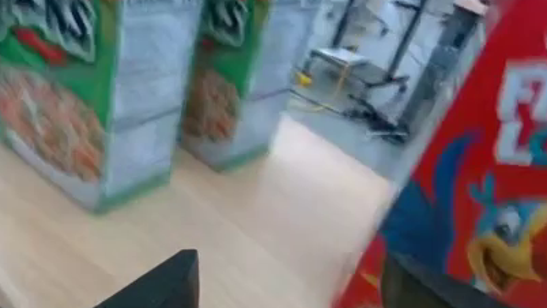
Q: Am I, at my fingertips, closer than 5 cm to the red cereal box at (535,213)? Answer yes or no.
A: No
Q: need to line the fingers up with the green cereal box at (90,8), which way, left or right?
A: For alignment with the green cereal box at (90,8), the direction of travel is left.
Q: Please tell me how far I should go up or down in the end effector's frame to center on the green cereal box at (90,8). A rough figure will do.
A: The gripper-frame vertical offset from the gripper line to the green cereal box at (90,8) comes out to 6 cm up.
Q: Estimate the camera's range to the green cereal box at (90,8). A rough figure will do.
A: Measured from the camera, the green cereal box at (90,8) is 13 cm away.
